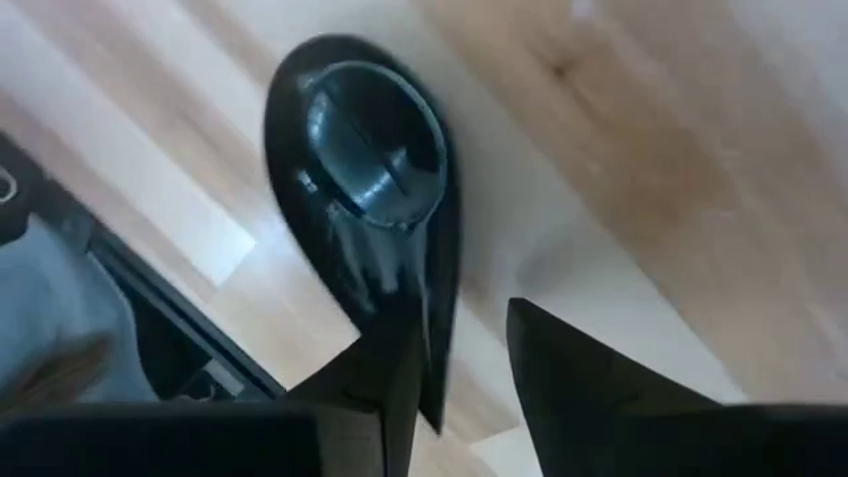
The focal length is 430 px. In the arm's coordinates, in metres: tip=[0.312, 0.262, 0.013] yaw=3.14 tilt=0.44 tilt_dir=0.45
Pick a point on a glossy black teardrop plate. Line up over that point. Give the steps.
Glossy black teardrop plate: at (371, 172)
Where the gripper would land: (466, 314)
Error right in the picture ~ -0.025 m
Error up in the picture ~ 0.034 m
Picture right, in the arm's axes = (cos(yaw), sin(yaw)) = (cos(3.14), sin(3.14)) = (-1.000, 0.002)
Picture up, in the arm's axes = (-sin(yaw), cos(yaw)) = (-0.002, -1.000)
Move = error right * picture right + error up * picture up = -0.025 * (-1.000, 0.002) + 0.034 * (-0.002, -1.000) = (0.025, -0.034) m
Target = tip + move = (0.312, 0.262) + (0.025, -0.034) = (0.337, 0.228) m
Distance to move = sqrt(0.025**2 + (-0.034)**2) = 0.042 m
Already lined up (within 0.02 m)? 0.042 >= 0.02, so no
